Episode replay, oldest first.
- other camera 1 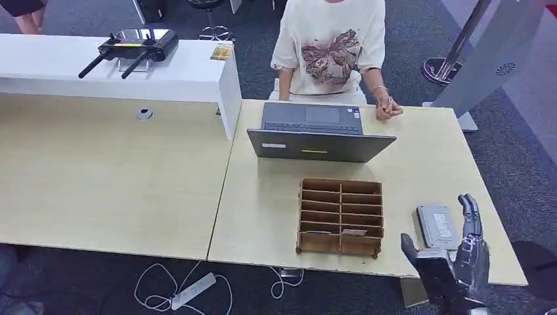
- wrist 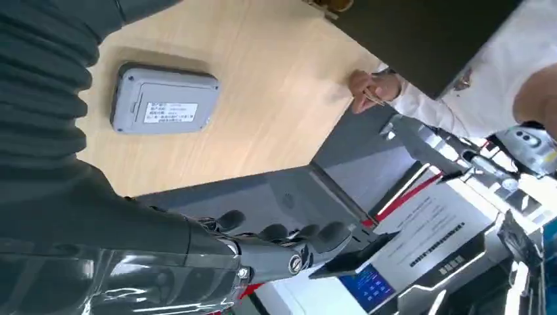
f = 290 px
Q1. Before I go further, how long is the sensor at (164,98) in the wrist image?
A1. 12.6 cm

